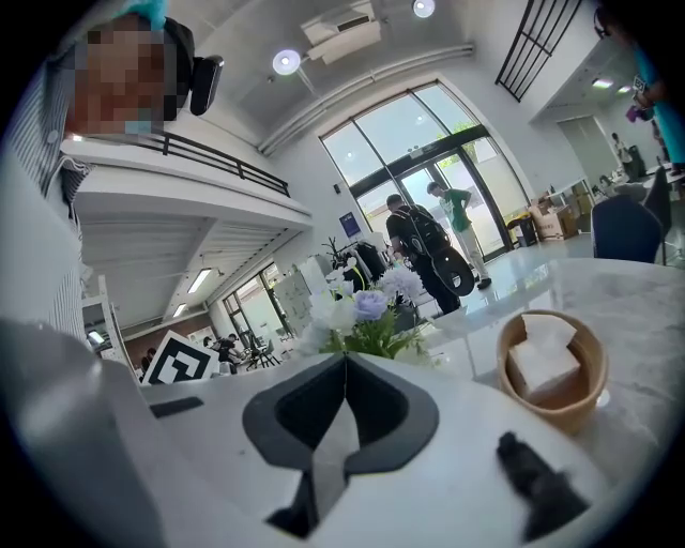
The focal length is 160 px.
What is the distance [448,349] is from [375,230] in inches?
124.38

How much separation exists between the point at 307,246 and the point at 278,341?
10.034 ft

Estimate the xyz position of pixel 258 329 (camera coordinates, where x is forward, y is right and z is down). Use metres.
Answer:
(4.700, -2.877, 1.821)

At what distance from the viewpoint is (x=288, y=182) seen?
3470mm

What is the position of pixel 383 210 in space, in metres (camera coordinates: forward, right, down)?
(3.219, 0.773, -1.326)

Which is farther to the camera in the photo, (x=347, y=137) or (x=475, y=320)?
(x=347, y=137)

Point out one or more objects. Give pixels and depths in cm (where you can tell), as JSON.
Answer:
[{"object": "flowers", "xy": [368, 309], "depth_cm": 17.4}, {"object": "bowl", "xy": [515, 390]}]

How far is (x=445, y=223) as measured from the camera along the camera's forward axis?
2.883 m

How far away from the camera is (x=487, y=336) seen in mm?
336

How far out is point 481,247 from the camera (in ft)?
8.879

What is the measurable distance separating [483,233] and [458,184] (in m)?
1.128

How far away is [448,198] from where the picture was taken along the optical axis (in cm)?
215.4

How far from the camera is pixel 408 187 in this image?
300.7 cm

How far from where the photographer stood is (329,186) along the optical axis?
3201 mm

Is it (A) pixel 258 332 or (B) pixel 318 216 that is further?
(A) pixel 258 332

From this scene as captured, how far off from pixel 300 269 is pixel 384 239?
1813mm

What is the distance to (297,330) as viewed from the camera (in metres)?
3.430
